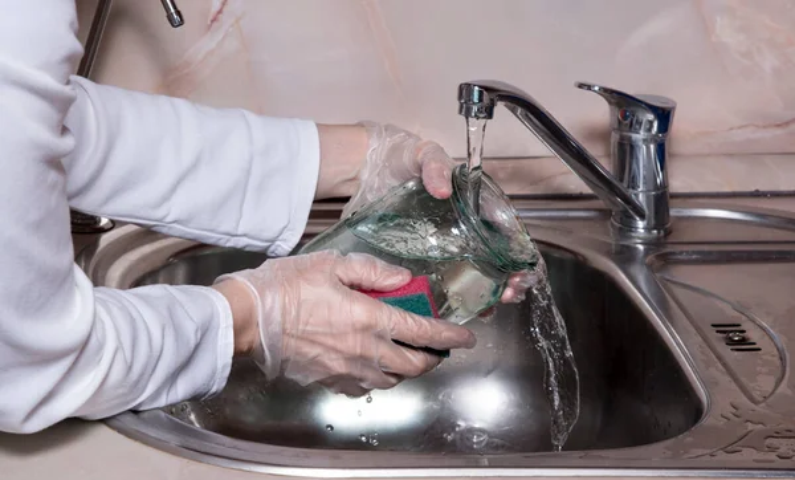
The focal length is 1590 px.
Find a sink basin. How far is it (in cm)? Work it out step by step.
Position in the image: (468, 381)
Opposite edges: (170, 409), (683, 377)
Size in the image = √((683 − 170)² + (409 − 377)²) = 514 px
Real size ≈ 42.6 cm
Distance = focal length × real size ÷ size in the image = 1590 × 42.6 ÷ 514 = 131.8 cm
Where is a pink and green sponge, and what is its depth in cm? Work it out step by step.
Position in the image: (412, 304)
Opposite edges: (400, 288), (448, 356)
Size in the image = √((448 − 400)² + (356 − 288)²) = 83 px
Real size ≈ 5.8 cm
Distance = focal length × real size ÷ size in the image = 1590 × 5.8 ÷ 83 = 111.1 cm
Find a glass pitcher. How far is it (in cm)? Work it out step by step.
Position in the image: (443, 241)
Opposite edges: (313, 239), (535, 257)
Size in the image = √((535 − 313)² + (257 − 239)²) = 223 px
Real size ≈ 15.8 cm
Distance = focal length × real size ÷ size in the image = 1590 × 15.8 ÷ 223 = 112.7 cm
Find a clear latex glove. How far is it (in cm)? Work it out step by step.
Position in the image: (339, 322)
Opposite edges: (217, 280), (472, 346)
Size in the image = √((472 − 217)² + (346 − 280)²) = 263 px
Real size ≈ 18.5 cm
Distance = focal length × real size ÷ size in the image = 1590 × 18.5 ÷ 263 = 111.8 cm
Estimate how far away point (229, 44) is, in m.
1.431
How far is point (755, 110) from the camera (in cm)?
143.8
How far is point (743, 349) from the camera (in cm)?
113.3
